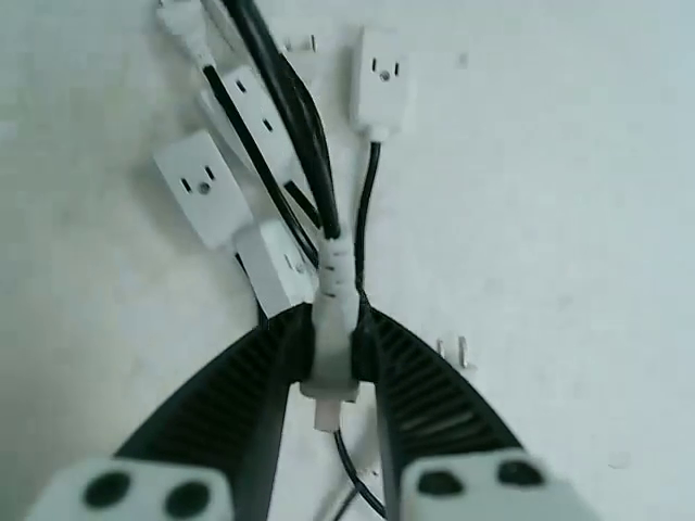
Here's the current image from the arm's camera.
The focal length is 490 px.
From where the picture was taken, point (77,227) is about 8.8in away.
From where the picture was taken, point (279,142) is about 9.2in away.
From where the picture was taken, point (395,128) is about 9.9in away.
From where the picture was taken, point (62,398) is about 8.5in away.
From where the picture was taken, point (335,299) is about 4.8in away.
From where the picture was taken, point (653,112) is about 12.2in away.
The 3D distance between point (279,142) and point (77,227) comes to 3.9in.
